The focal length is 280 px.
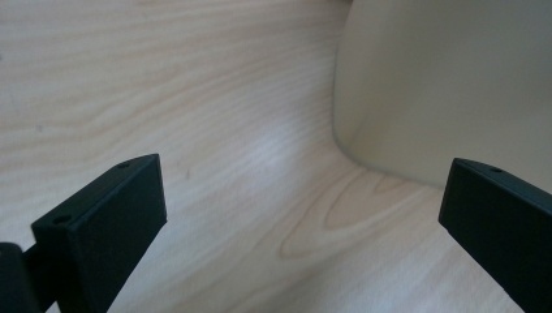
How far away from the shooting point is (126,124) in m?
0.160

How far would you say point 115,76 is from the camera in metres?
0.179

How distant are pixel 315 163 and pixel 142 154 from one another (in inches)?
3.79

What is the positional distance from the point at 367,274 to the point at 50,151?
0.558ft

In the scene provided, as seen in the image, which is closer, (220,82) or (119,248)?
(119,248)

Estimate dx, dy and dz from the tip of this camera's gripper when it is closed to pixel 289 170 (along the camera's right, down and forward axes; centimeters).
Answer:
(-0.2, 0.0, 4.8)

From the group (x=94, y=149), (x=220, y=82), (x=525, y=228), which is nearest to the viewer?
(x=525, y=228)

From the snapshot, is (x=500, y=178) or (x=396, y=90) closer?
(x=500, y=178)

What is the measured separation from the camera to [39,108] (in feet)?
0.513

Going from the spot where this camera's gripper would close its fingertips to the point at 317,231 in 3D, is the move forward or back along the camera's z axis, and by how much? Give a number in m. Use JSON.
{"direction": "forward", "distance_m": 0.030}

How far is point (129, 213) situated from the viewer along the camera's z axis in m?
0.070

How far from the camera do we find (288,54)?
22.3cm

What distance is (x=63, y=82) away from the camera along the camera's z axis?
16.9 cm

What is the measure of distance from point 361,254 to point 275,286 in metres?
0.046

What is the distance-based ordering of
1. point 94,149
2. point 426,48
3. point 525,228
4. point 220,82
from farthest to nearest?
point 220,82 > point 94,149 > point 426,48 > point 525,228

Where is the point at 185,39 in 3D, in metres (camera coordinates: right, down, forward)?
(-0.068, -0.088, 0.212)

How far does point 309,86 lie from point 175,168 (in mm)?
111

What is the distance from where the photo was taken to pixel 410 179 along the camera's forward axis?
172mm

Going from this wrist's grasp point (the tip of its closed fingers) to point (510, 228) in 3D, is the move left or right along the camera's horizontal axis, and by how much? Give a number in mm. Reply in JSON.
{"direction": "right", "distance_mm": 47}

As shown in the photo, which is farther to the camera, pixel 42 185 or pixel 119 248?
pixel 42 185

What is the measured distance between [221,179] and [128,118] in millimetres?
67

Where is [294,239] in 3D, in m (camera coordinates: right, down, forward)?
(0.009, 0.040, 0.139)

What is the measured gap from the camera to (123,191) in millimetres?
67

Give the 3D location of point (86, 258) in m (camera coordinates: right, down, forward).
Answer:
(-0.038, 0.020, 0.056)

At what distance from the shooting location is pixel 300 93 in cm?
19.9

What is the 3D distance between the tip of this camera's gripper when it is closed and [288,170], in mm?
48

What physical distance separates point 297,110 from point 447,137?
8.9 cm
